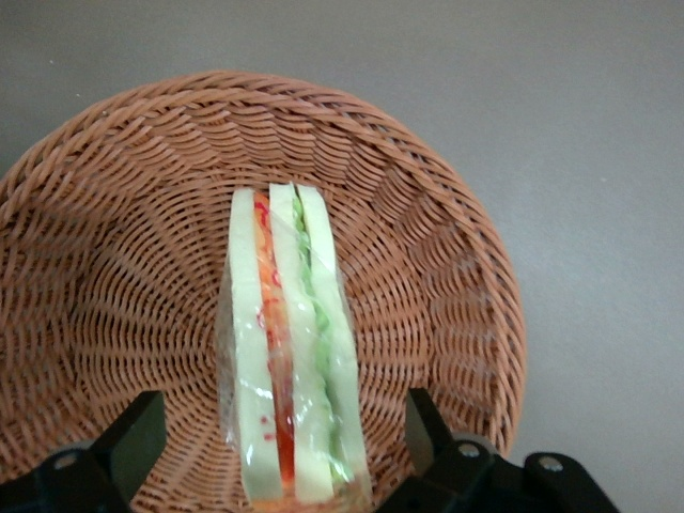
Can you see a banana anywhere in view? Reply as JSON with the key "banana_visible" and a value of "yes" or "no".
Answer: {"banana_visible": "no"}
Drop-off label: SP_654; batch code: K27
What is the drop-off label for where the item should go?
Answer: The drop-off label is SP_654.
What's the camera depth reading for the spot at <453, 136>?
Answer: Somewhere near 10.1 inches.
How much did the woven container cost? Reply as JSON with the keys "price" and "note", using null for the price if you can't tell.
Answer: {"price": null, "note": "The price can't be told from the photo."}
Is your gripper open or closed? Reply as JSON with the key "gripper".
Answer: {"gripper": "open"}
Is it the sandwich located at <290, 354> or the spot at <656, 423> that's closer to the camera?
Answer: The sandwich located at <290, 354> is in front.
